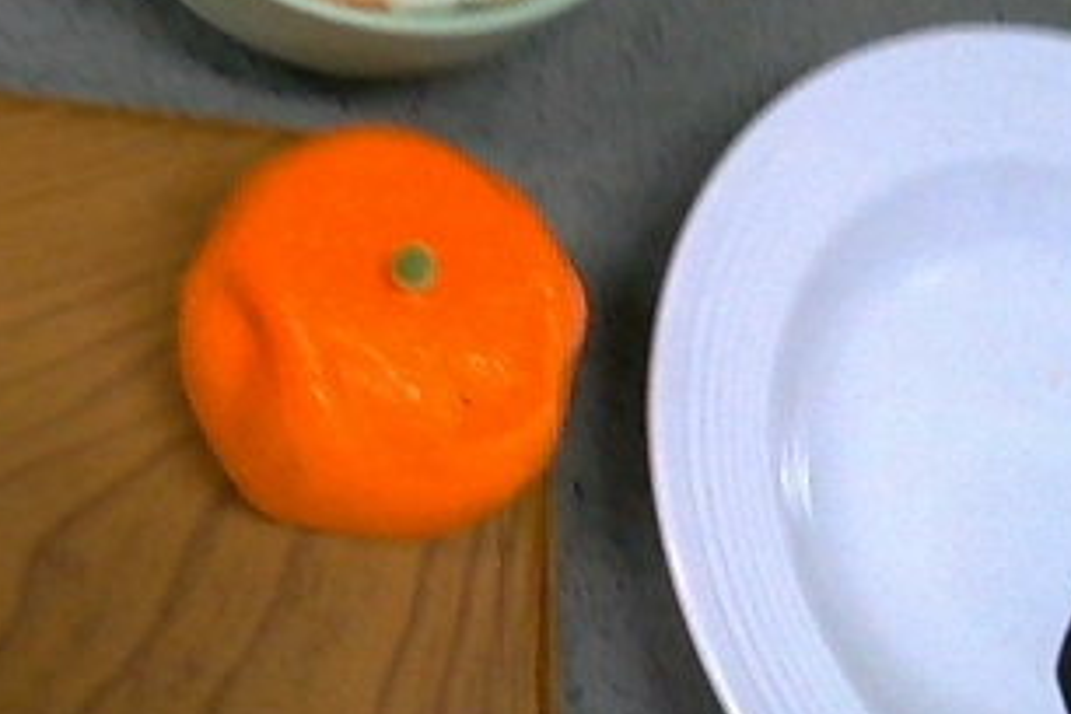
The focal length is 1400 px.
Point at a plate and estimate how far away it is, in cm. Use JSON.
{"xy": [1016, 316], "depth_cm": 33.8}
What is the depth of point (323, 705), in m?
0.264
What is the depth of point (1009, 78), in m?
0.331
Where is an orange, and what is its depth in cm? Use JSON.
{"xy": [379, 299], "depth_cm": 22.8}
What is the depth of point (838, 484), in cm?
31.0
